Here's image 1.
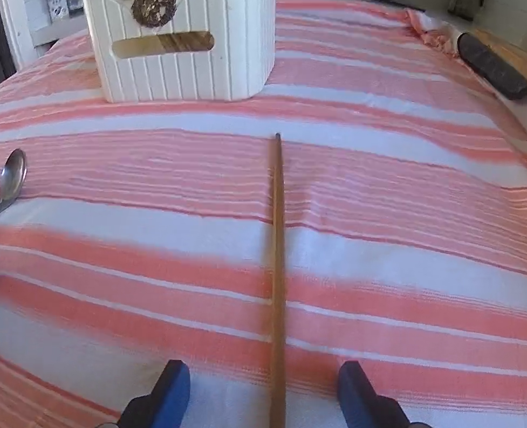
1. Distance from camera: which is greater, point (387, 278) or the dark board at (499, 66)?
the dark board at (499, 66)
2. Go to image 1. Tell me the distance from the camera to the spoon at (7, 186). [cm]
20.0 cm
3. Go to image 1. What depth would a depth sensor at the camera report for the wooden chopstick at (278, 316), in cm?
13.3 cm
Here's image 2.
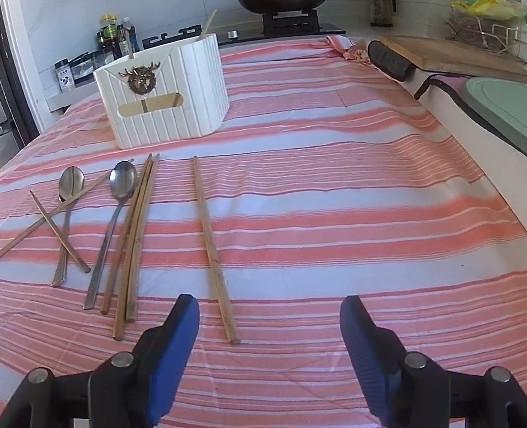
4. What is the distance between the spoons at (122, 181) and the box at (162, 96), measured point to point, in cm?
12.8 cm
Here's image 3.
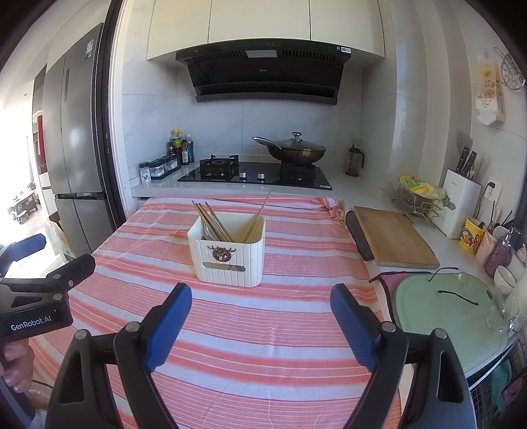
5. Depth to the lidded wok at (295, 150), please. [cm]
88.0 cm
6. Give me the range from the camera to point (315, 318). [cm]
37.6 cm
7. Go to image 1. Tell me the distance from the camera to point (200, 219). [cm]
17.4 cm
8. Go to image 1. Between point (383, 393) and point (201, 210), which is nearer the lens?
point (383, 393)
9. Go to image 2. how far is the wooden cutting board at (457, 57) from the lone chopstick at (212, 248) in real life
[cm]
43.2 cm
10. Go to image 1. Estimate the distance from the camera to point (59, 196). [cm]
19.2 cm
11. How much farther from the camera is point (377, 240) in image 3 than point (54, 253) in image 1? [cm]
33.0 cm
